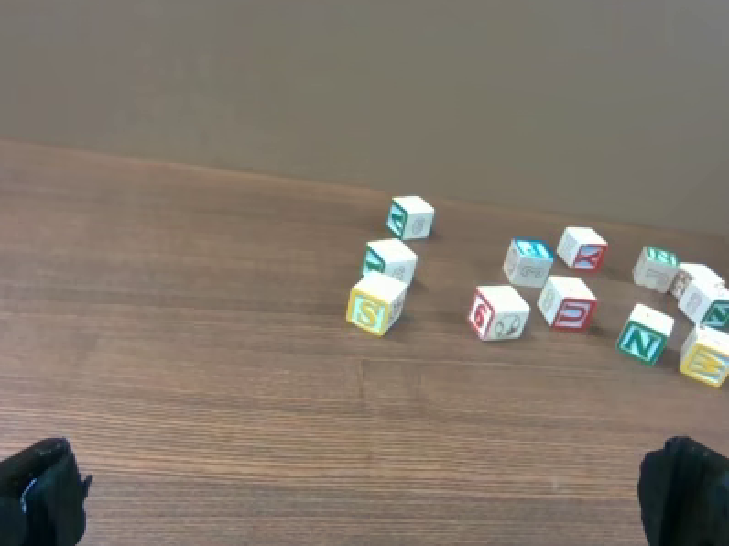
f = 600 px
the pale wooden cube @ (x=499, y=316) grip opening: 41 mm
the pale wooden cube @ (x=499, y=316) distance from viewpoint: 418 mm
